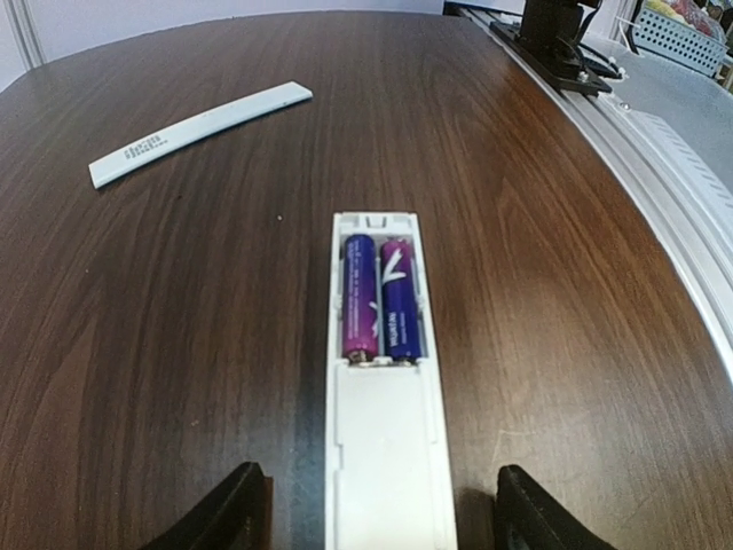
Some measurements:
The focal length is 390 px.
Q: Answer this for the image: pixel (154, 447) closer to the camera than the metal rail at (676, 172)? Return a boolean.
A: True
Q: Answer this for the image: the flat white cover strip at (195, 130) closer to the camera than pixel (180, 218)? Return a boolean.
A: False
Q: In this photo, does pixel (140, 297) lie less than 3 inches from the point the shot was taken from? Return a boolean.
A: False
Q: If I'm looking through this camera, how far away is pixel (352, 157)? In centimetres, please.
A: 19.4 centimetres.
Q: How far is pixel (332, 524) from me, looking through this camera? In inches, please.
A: 2.9 inches.
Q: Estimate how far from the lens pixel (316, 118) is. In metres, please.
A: 0.219 metres.
